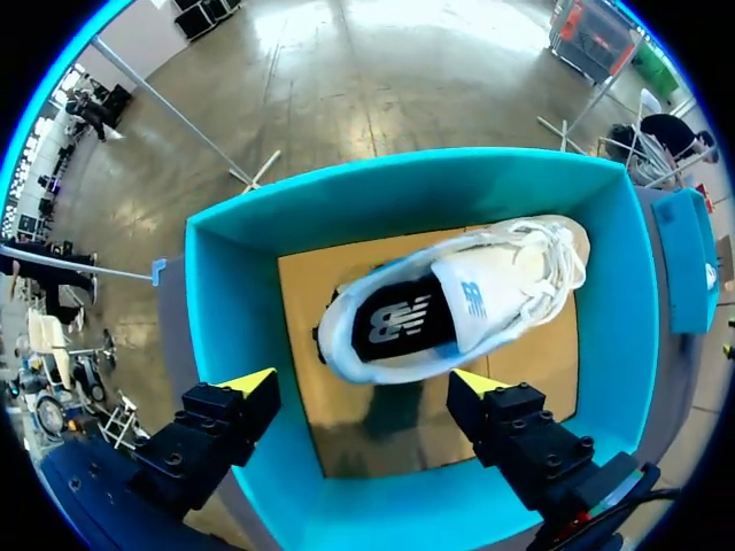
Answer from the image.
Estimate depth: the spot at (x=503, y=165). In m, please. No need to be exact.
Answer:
0.12 m
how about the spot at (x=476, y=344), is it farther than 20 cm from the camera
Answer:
no
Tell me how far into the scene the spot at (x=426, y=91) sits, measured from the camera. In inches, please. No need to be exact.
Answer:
45 in
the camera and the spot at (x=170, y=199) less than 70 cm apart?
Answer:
no
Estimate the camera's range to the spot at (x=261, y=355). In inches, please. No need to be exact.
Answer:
7 in
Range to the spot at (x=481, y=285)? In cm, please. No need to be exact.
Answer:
14 cm
